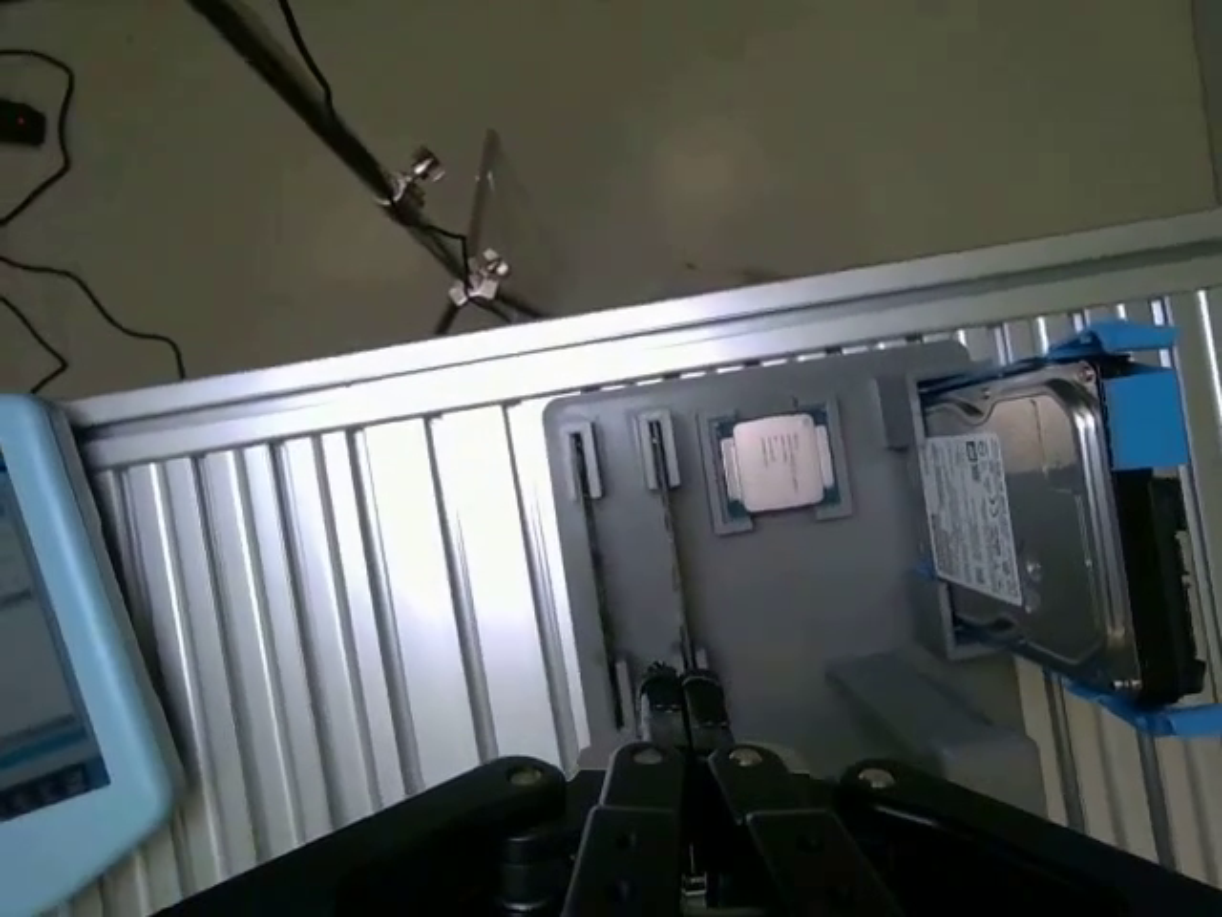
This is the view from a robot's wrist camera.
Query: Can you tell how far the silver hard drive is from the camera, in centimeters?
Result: 23.3 centimeters.
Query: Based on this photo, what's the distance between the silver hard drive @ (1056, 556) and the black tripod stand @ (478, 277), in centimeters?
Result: 68.5 centimeters.
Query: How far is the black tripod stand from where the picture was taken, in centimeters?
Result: 81.2 centimeters.
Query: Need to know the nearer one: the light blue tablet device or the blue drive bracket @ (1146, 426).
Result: The blue drive bracket.
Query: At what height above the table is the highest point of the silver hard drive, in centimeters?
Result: 15.7 centimeters.
